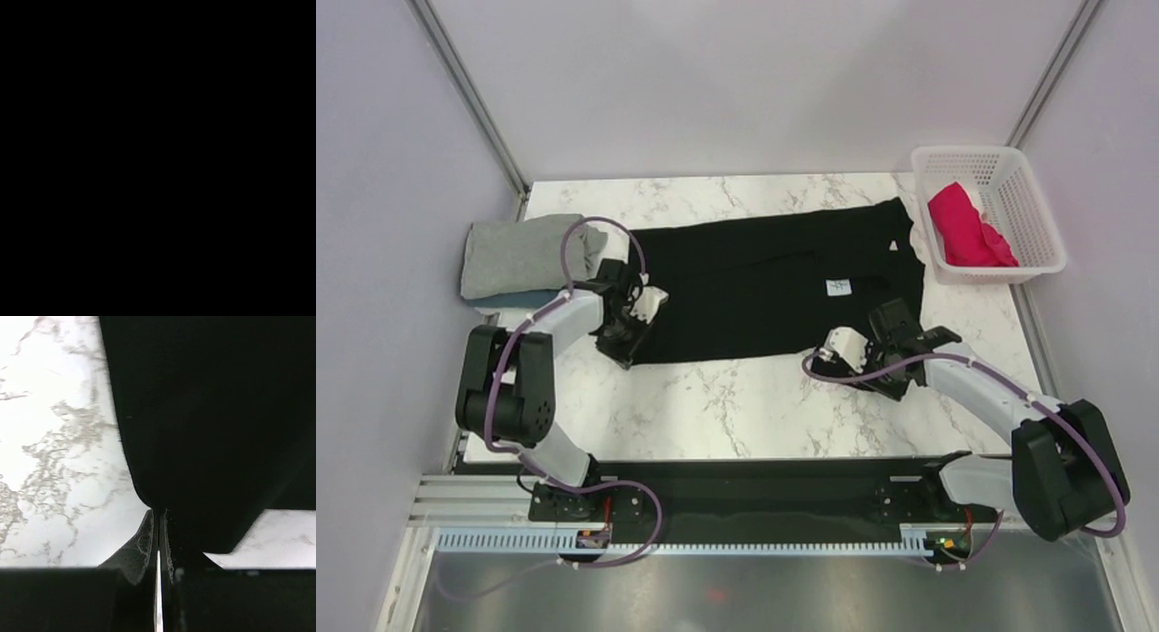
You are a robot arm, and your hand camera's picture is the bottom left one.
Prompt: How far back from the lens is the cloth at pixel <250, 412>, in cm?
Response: About 14.4 cm.

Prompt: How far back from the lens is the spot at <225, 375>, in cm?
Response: About 13.4 cm.

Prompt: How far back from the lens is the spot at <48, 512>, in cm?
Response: About 16.9 cm.

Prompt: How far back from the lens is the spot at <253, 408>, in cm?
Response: About 14.3 cm.

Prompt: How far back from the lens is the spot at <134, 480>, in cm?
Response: About 16.2 cm.

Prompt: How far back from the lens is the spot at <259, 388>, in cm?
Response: About 13.8 cm.

